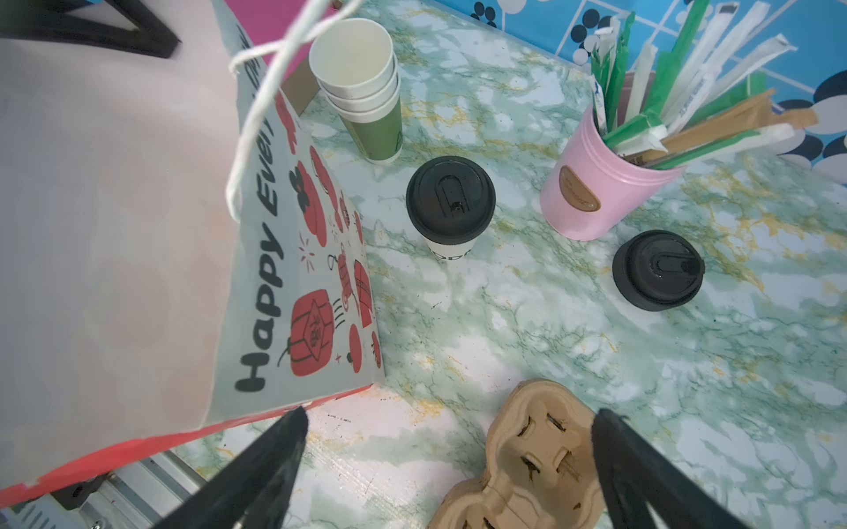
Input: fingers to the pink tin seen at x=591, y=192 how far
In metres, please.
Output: 0.278 metres.
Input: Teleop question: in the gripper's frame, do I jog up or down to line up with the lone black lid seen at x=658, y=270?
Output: Down.
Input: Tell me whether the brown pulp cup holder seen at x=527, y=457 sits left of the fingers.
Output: No.
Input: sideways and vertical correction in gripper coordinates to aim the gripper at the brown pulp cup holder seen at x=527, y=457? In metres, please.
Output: 0.083 metres right and 0.203 metres down.
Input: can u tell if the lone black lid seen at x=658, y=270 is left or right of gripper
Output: Right.
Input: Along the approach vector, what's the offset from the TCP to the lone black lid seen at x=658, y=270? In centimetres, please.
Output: 24.5 centimetres.
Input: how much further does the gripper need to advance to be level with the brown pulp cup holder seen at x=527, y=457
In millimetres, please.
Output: 115 millimetres.
